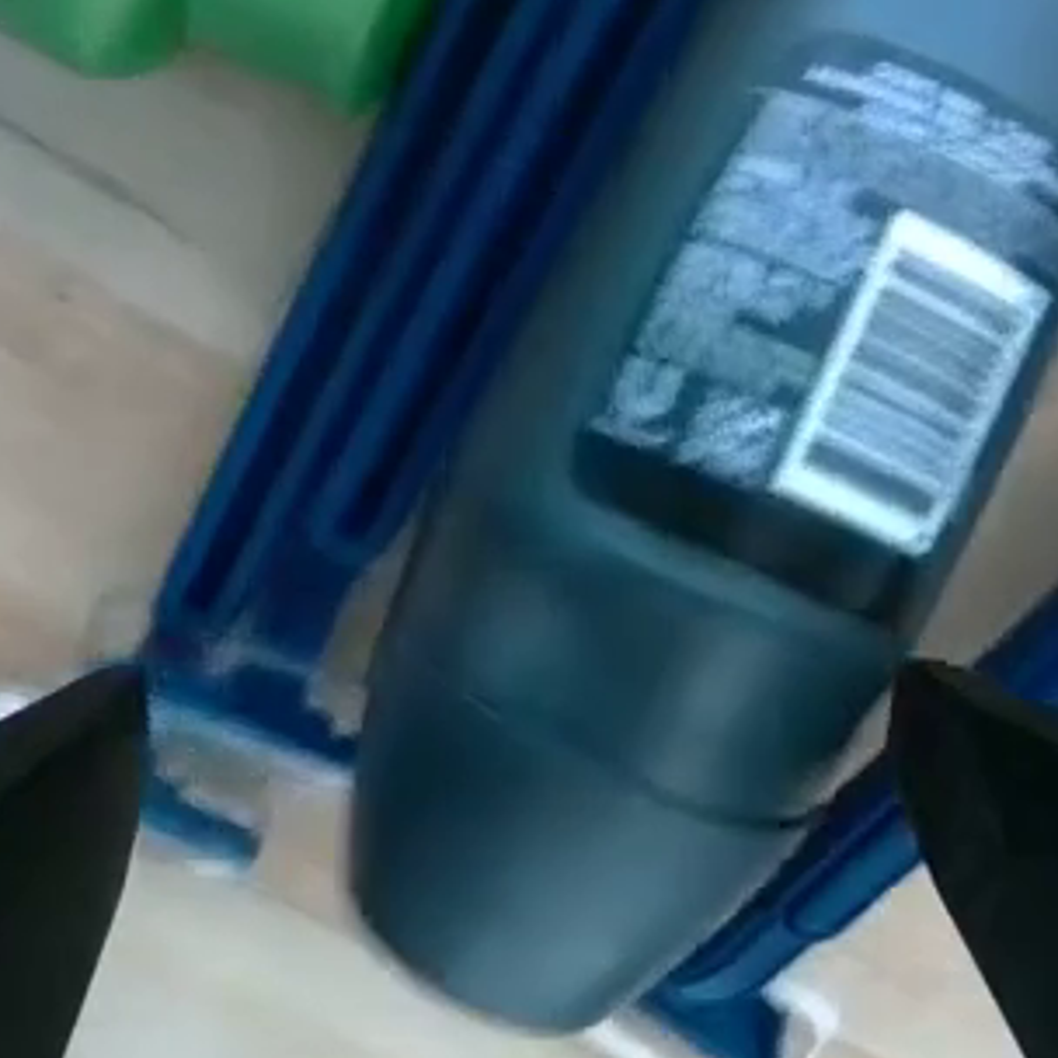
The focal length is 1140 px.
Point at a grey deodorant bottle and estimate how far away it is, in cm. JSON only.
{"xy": [795, 367], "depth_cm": 8.5}
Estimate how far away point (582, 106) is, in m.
0.101
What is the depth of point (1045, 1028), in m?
0.086
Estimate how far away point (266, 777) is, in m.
0.151
